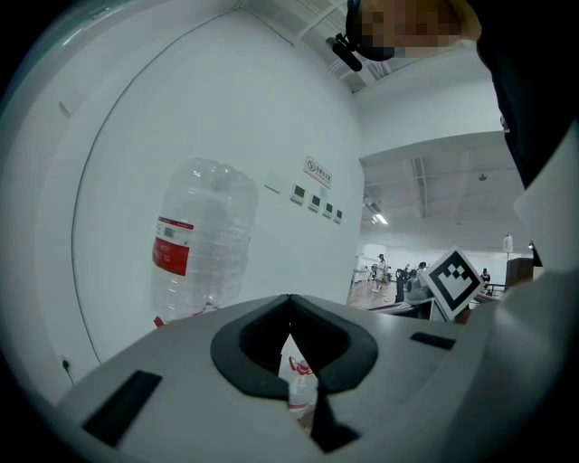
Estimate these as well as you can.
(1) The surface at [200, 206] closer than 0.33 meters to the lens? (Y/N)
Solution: Y
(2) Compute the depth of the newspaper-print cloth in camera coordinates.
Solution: Not in frame
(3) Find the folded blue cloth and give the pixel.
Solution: No folded blue cloth visible
